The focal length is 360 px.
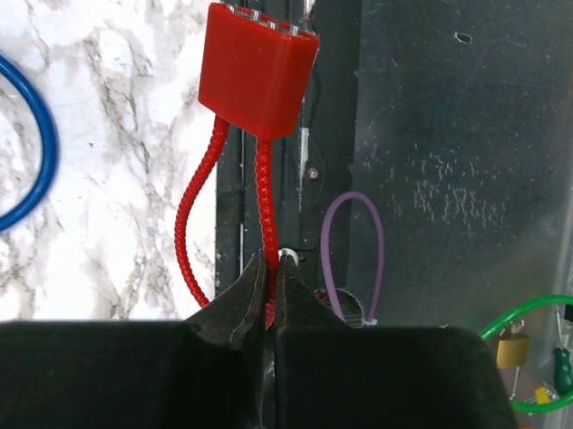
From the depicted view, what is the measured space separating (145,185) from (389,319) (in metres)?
0.332

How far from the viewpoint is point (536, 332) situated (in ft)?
1.734

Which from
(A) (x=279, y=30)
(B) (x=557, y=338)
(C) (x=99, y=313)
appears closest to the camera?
(A) (x=279, y=30)

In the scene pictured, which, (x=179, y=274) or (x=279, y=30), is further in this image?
(x=179, y=274)

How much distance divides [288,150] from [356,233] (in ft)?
0.414

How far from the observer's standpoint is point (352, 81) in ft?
1.265

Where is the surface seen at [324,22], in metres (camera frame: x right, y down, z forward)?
(0.039, -0.199, 0.367)

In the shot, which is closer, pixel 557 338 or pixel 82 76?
pixel 82 76

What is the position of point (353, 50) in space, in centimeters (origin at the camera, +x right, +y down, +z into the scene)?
(7.1, -17.6, 38.0)

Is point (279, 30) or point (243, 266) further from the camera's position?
point (243, 266)

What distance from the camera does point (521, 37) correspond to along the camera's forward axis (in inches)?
17.27

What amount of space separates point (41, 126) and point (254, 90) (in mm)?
291

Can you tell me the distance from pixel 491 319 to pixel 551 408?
179 millimetres

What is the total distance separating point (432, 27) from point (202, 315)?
0.439 m

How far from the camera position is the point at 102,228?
34.2 cm

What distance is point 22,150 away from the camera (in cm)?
31.3

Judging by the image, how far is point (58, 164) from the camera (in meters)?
0.322

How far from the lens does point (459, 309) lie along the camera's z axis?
0.482 meters

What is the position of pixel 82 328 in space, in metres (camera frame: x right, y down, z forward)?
(-0.020, 0.011, 0.034)

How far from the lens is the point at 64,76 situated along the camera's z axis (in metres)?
0.313

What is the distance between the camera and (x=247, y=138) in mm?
370

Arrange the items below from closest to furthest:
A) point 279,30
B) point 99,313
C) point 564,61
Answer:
point 279,30 < point 99,313 < point 564,61

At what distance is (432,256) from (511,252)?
135mm
